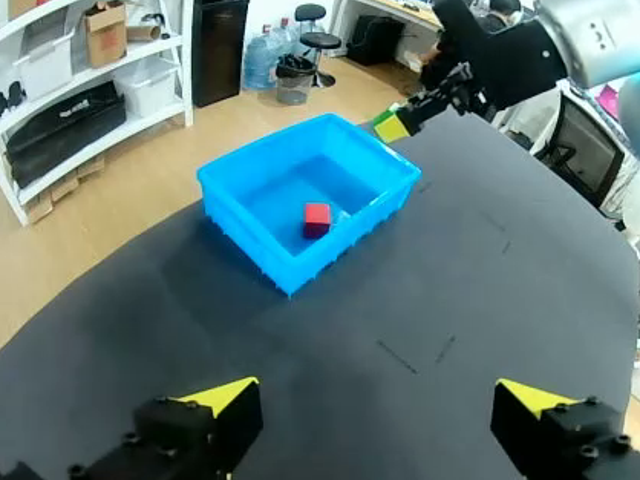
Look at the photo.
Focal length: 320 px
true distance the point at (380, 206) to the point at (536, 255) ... 302 mm
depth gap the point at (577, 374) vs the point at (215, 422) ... 234 mm
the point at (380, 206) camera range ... 352 mm
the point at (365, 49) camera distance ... 2479 mm
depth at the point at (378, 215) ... 388 mm
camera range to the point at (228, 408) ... 83 mm
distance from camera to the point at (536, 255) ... 439 mm
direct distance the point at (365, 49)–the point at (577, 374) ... 2865 mm
